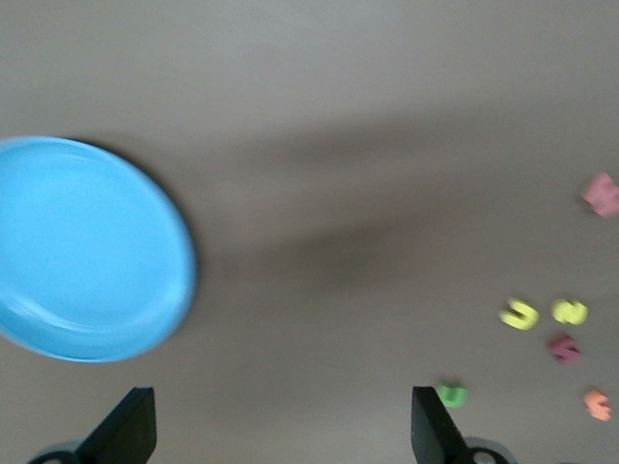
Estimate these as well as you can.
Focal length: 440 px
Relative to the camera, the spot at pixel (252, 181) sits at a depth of 35.6 cm.
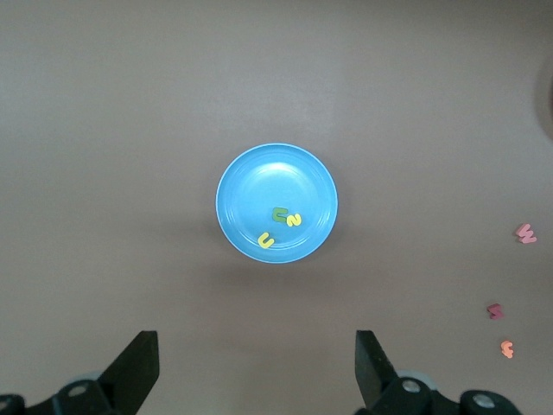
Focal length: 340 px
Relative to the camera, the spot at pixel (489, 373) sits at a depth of 62.4 cm.
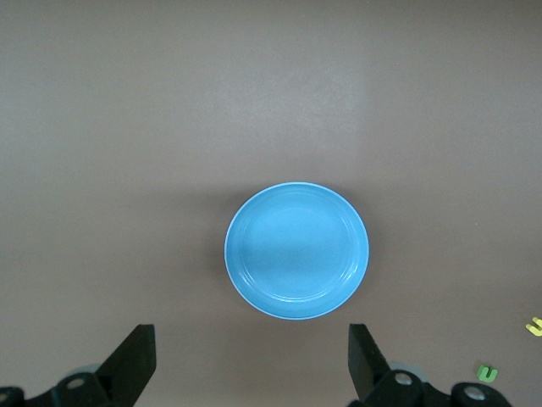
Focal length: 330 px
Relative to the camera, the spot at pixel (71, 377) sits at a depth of 10.5 cm.
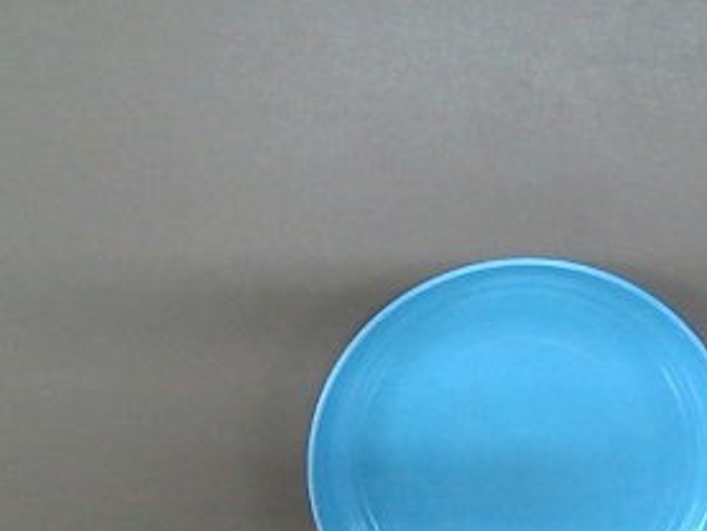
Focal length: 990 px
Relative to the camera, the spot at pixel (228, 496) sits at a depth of 48.3 cm.
